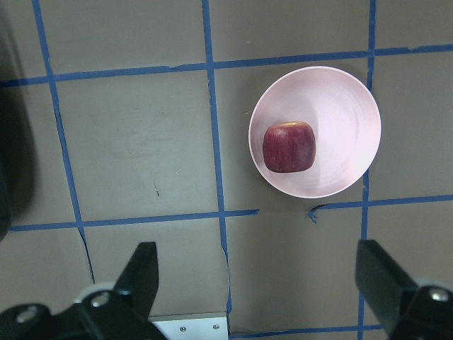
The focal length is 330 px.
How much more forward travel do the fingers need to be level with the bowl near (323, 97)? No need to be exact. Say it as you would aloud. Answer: three hundred sixty-three millimetres
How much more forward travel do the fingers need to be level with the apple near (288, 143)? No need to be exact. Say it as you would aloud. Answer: two hundred ninety-five millimetres
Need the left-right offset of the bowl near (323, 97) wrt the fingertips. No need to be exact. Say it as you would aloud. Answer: right: one hundred sixteen millimetres
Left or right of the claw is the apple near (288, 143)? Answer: right
